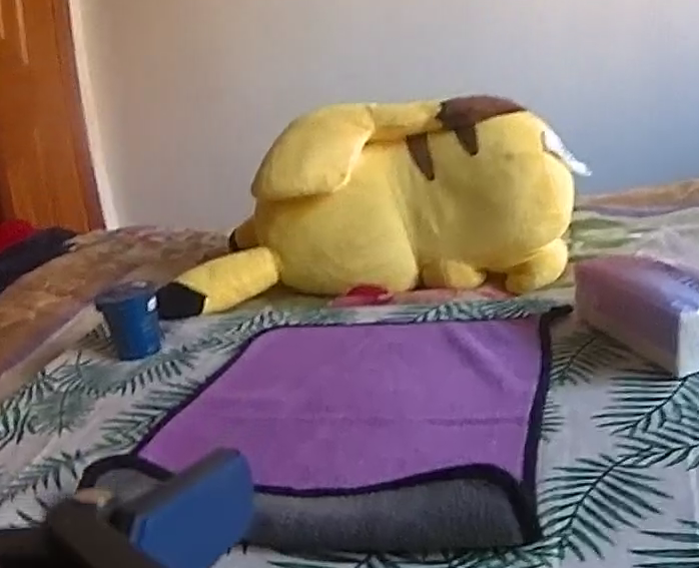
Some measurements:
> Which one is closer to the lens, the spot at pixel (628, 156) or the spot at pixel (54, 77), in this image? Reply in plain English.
Between the spot at pixel (628, 156) and the spot at pixel (54, 77), the one closer to the camera is the spot at pixel (628, 156).
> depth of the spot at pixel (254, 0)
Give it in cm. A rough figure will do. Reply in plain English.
From the lens, the spot at pixel (254, 0) is about 189 cm away.
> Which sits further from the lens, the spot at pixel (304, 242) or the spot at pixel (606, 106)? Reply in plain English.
Comparing the spot at pixel (304, 242) and the spot at pixel (606, 106), the more distant object is the spot at pixel (606, 106).
